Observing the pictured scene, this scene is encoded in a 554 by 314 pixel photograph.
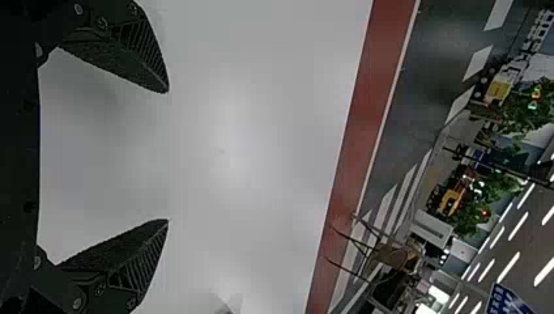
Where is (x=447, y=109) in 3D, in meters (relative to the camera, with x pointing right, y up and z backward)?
(3.334, 0.912, -5.502)

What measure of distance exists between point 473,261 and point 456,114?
549.1cm

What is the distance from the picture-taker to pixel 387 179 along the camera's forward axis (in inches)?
164.91

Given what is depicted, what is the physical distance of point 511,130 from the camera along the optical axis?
24.155 feet

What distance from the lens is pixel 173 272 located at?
1.016ft

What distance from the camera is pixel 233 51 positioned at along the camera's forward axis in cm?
24.6

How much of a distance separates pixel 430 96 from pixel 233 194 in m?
4.471

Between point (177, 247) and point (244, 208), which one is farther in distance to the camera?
point (244, 208)

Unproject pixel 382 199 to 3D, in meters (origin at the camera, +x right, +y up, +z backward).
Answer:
(1.645, -0.684, -4.429)

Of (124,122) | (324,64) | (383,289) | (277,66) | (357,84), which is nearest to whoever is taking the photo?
(124,122)

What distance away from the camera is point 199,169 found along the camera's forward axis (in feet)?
0.902

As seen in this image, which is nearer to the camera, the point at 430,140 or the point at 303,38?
the point at 303,38

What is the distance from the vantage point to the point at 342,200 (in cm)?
314.1

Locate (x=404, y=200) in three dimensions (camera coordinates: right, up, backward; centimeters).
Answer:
(266.0, -94.0, -589.9)

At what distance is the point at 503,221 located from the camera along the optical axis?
9.074 meters

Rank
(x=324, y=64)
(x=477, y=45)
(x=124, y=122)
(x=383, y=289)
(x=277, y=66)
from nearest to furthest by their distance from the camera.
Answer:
1. (x=124, y=122)
2. (x=277, y=66)
3. (x=324, y=64)
4. (x=477, y=45)
5. (x=383, y=289)

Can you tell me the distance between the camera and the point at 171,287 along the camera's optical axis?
0.318 metres

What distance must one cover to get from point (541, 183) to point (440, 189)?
11.504ft

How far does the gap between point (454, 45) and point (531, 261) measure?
17.849 feet

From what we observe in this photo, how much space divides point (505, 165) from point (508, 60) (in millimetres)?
4516

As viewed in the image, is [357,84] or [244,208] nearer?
[244,208]

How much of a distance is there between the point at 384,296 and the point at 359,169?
7.095 metres

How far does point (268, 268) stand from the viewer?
0.481 meters
